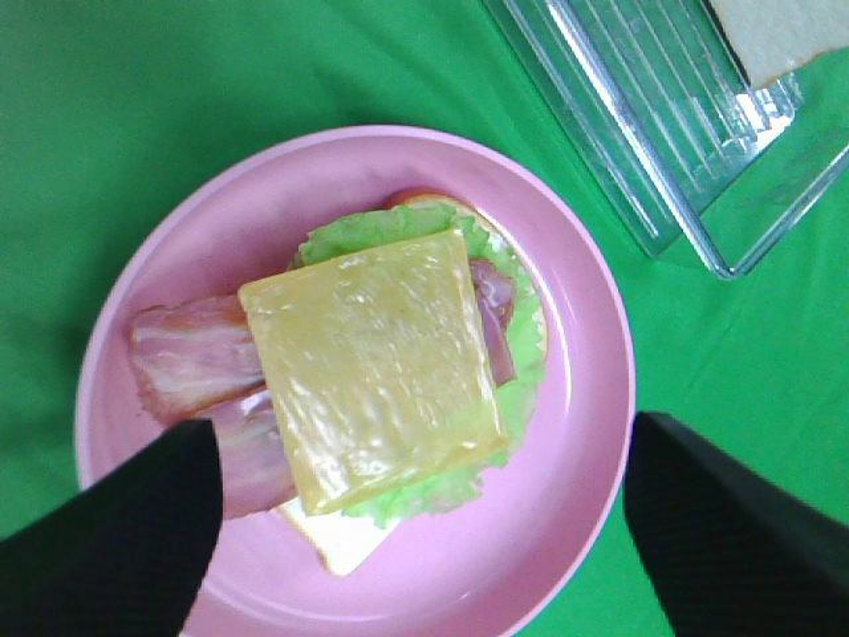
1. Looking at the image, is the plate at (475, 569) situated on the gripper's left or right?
right
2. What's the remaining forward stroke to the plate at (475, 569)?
115 millimetres
